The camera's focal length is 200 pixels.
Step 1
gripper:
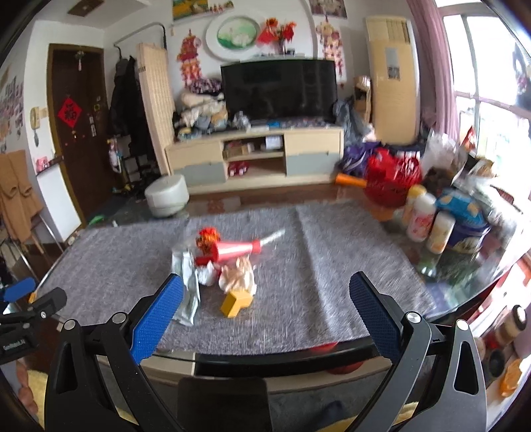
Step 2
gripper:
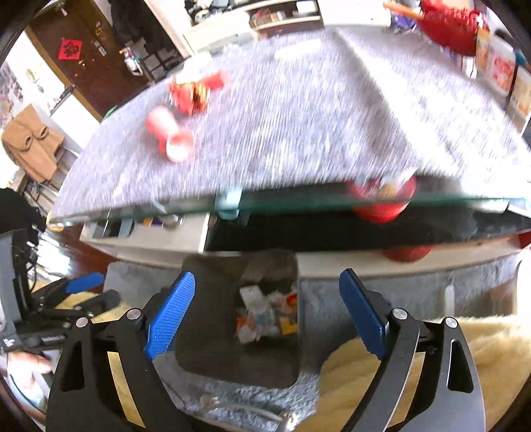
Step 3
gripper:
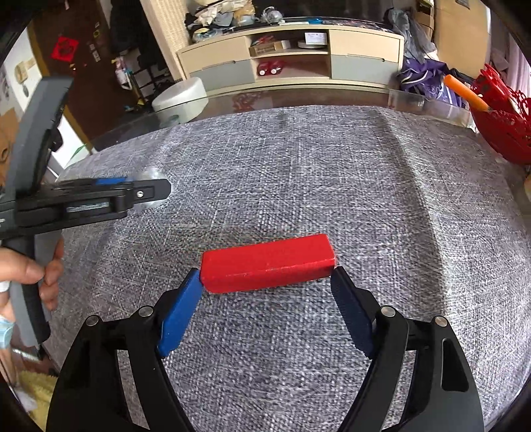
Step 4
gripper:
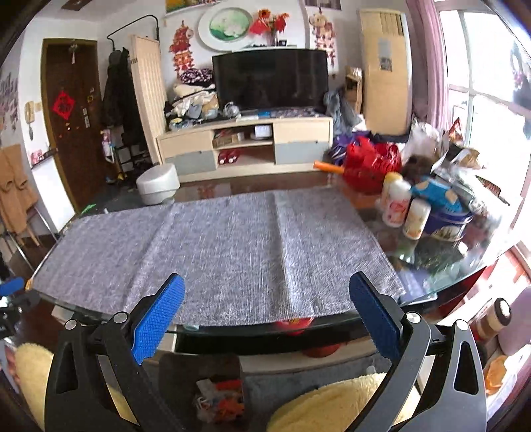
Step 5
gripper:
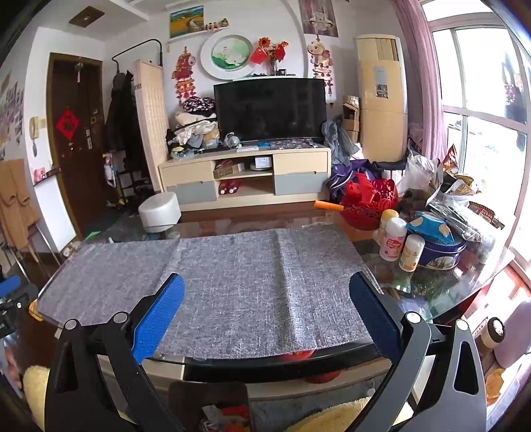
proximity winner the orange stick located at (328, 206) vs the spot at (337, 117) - The orange stick located at (328, 206).
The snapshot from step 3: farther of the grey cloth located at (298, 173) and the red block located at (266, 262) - The grey cloth.
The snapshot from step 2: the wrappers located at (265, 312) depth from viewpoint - 0.44m.
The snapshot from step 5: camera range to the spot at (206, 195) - 1.73m.
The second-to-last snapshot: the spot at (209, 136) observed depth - 1.53m.
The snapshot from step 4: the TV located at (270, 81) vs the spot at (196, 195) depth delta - 0.96m.
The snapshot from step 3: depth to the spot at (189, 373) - 0.10m.
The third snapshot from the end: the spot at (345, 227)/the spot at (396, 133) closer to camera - The spot at (345, 227).
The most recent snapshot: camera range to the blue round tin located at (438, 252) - 0.37m.
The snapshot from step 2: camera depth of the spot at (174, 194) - 0.16m.
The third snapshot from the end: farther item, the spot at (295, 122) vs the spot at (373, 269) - The spot at (295, 122).
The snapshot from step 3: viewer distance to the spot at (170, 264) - 0.15m.
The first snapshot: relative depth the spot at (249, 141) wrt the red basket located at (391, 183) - 1.23m.
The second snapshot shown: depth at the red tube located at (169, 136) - 0.17m.
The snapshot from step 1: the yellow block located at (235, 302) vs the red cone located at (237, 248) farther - The red cone.
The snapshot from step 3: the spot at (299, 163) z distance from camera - 0.19m.
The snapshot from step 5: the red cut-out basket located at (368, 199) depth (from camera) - 0.57m.
